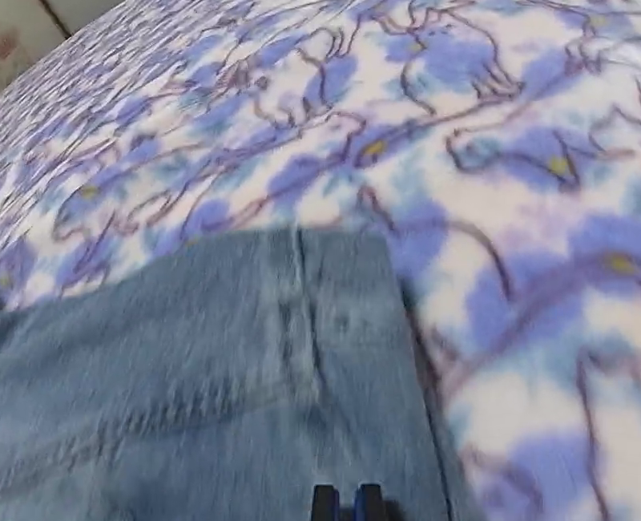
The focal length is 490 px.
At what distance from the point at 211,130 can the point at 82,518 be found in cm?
26.0

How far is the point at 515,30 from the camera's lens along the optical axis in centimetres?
27.6

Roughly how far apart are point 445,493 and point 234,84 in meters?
0.334

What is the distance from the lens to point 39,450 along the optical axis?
16.9 cm

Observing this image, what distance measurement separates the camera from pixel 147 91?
44.5 centimetres

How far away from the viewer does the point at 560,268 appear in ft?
0.545

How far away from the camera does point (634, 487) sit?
11.2 cm

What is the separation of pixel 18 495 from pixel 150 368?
0.083 metres

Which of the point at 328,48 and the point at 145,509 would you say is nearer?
the point at 145,509

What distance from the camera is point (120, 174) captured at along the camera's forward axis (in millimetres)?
346

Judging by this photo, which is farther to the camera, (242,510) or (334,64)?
(334,64)

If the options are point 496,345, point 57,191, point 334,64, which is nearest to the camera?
point 496,345

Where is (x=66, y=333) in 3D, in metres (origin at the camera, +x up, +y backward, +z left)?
(-0.028, -0.206, 0.119)

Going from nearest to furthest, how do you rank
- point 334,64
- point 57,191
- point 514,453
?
point 514,453 → point 334,64 → point 57,191

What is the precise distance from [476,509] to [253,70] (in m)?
0.348

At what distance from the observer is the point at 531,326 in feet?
0.516

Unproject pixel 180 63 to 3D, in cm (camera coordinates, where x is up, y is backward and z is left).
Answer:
(20.4, -45.8, 13.9)

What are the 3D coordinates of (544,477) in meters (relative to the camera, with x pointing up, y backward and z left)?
(-0.062, -0.126, -0.067)

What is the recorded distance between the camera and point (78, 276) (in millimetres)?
286

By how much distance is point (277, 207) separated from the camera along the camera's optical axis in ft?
0.808

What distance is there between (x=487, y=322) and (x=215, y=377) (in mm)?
96

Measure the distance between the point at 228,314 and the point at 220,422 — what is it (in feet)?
0.135

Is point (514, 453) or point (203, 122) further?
point (203, 122)
